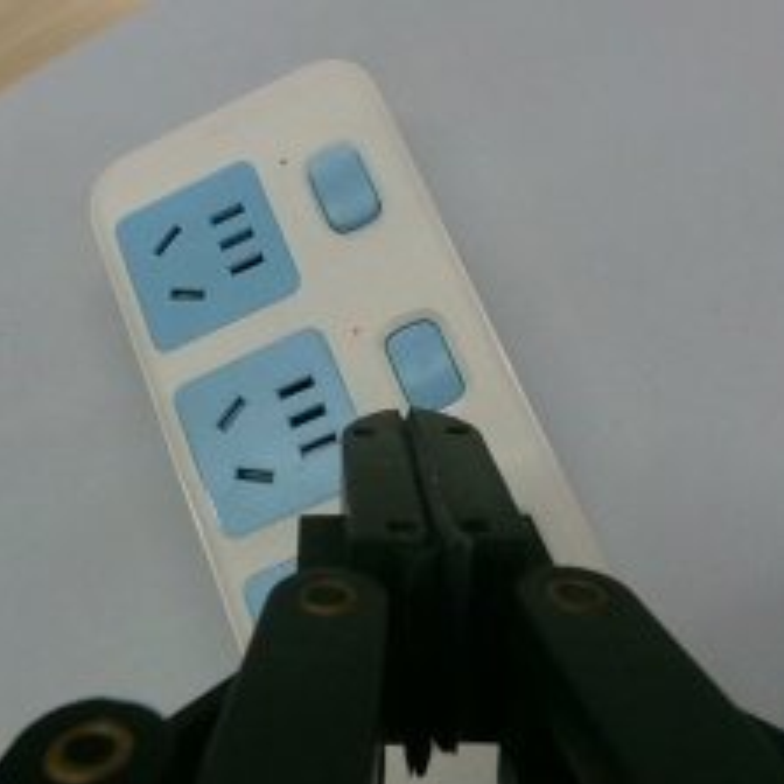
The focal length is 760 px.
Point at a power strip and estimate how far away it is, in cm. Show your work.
Position in the image: (302, 313)
Endpoints: (173, 449), (476, 305)
Size in pixels = sqrt((476 - 173)^2 + (449 - 305)^2) = 335 px
Real size: about 6.9 cm
Depth = focal length * real size / size in pixels = 760 * 6.9 / 335 = 15.7 cm
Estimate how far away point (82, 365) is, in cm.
19.9
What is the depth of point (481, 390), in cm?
14.8
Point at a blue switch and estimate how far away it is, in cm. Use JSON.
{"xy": [341, 180], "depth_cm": 16.2}
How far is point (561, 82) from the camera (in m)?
0.188
